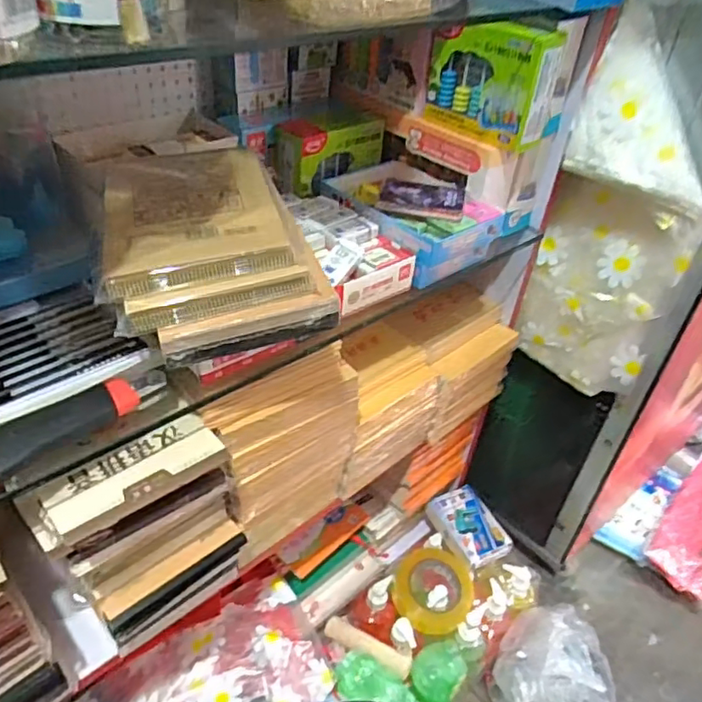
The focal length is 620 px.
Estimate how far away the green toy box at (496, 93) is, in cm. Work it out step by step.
Endpoints: (428, 67), (553, 95)
Real size ≈ 13.0 cm
Size in the image = √((553 − 428)² + (95 − 67)²) = 128 px
Distance from the camera = focal length × real size ÷ size in the image = 620 × 13.0 ÷ 128 = 63.0 cm
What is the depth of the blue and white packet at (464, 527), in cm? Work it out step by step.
Endpoints: (441, 494), (496, 560)
Real size ≈ 13.7 cm
Size in the image = √((496 − 441)² + (560 − 494)²) = 86 px
Distance from the camera = focal length × real size ÷ size in the image = 620 × 13.7 ÷ 86 = 98.8 cm
